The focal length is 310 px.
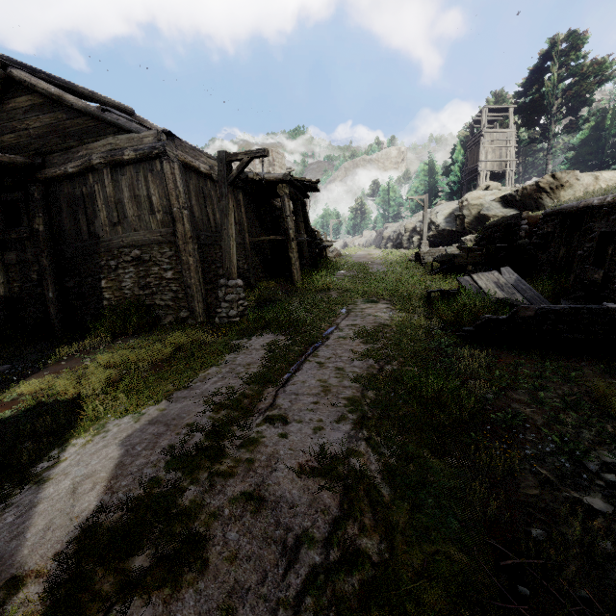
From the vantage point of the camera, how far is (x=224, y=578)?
2176mm

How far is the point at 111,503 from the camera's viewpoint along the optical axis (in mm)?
2873

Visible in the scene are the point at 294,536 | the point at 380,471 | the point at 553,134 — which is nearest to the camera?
the point at 294,536

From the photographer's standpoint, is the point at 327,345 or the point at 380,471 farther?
the point at 327,345

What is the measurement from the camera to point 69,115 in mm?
9445

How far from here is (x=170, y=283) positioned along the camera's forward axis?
31.1 feet

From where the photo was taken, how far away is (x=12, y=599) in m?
2.13

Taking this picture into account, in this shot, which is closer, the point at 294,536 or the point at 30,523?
the point at 294,536

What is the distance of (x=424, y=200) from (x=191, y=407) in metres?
24.6

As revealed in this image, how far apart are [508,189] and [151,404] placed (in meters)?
29.5

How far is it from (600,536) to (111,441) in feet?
15.8

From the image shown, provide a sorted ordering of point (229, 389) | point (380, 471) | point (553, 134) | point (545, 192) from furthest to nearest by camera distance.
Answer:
point (553, 134)
point (545, 192)
point (229, 389)
point (380, 471)

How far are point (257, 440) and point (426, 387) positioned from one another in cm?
249

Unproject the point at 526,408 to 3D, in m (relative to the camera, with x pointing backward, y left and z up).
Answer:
(-4.17, -2.95, -1.36)

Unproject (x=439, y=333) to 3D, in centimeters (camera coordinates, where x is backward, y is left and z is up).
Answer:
(-696, -297, -58)

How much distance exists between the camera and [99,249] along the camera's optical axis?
979 centimetres

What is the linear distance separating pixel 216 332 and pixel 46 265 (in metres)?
6.53

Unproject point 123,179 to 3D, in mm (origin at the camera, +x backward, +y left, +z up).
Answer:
(-9375, 5610, 3911)

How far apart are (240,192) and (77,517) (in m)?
13.2

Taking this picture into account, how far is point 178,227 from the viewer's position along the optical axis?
9.09 m

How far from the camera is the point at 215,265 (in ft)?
36.1

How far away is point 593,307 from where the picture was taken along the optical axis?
556 centimetres

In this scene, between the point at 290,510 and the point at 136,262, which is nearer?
the point at 290,510
